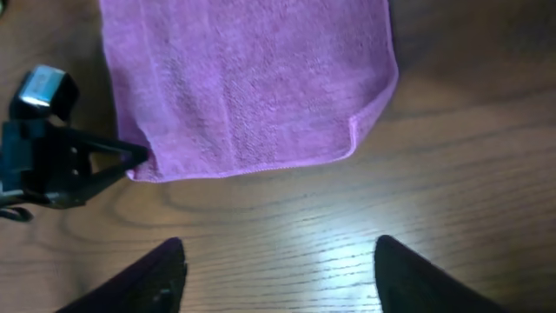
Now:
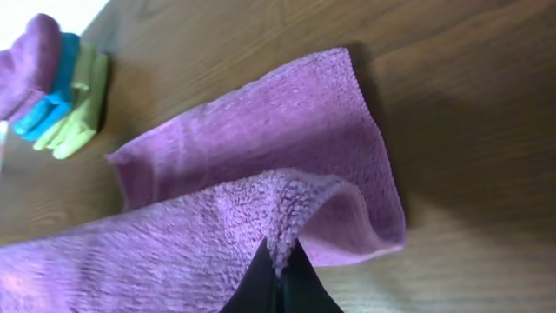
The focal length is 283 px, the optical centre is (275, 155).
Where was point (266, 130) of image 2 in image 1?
out of view
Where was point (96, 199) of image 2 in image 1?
[25, 72]
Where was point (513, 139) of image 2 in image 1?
out of view
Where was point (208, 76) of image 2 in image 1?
out of view
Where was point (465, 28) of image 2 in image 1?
out of view
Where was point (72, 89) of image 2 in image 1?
out of view
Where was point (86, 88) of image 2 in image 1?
out of view
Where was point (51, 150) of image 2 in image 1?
out of view
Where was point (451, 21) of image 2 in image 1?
out of view
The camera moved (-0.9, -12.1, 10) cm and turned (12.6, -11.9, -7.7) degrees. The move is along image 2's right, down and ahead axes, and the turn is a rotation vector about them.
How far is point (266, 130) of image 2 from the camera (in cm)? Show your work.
In image 1: out of view, so can't triangulate
Depth by eye: about 20.9 cm
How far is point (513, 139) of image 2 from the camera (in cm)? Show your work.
In image 1: out of view, so can't triangulate
Depth by eye: about 12.7 cm
